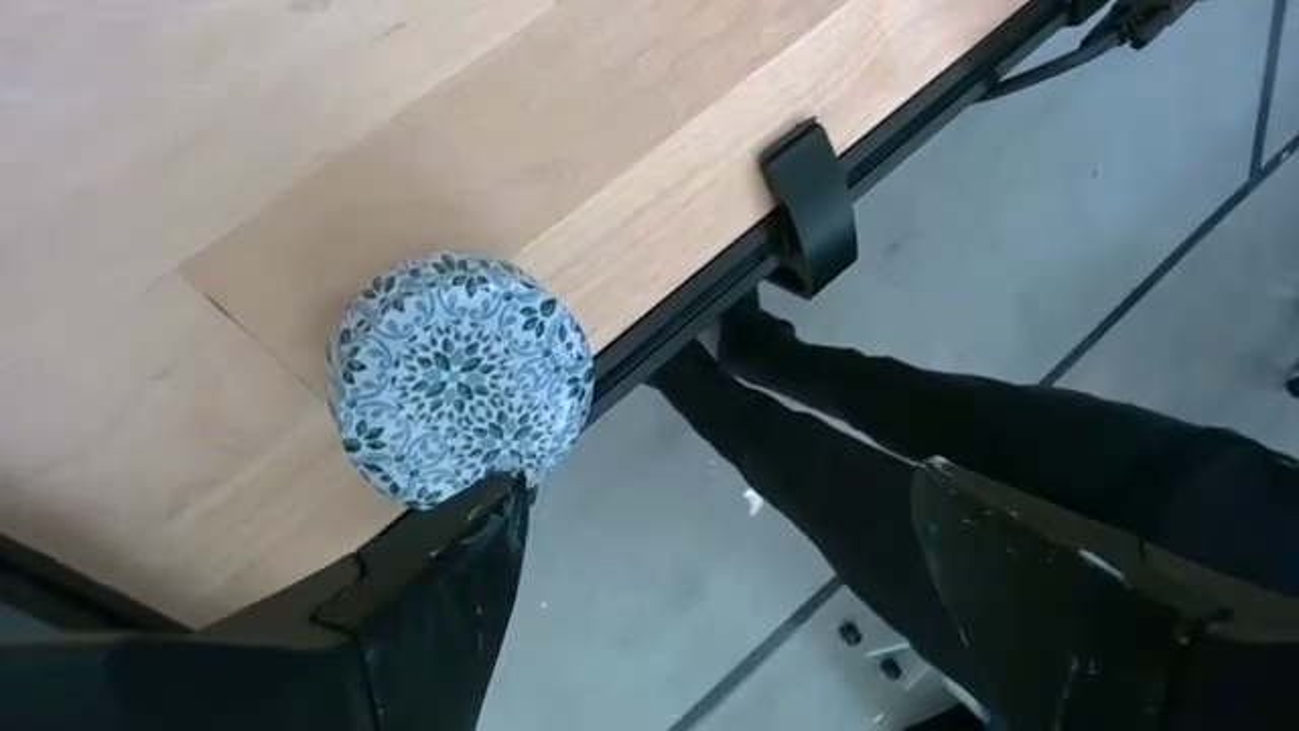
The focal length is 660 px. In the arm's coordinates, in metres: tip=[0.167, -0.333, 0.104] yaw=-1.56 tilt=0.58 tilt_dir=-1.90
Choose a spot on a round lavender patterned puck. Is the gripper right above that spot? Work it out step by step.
Round lavender patterned puck: pixel (461, 368)
Going straight down, the gripper lands at: (557, 336)
Error right in the image: about -0.023 m
Error up in the image: about -0.003 m
Image right, in the arm's axes = (cos(yaw), sin(yaw)) = (cos(-1.56), sin(-1.56)) = (0.011, -1.000)
Image up, in the arm's axes = (-sin(yaw), cos(yaw)) = (1.000, 0.011)
Move = error right * image right + error up * image up = -0.023 * (0.011, -1.000) + (-0.003) * (1.000, 0.011) = (-0.003, 0.023) m
Target = tip + move = (0.167, -0.333) + (-0.003, 0.023) = (0.164, -0.310) m
Distance to move = sqrt((-0.003)^2 + 0.023^2) = 0.023 m
Lined up (within 0.02 m)? 0.023 >= 0.02, so no
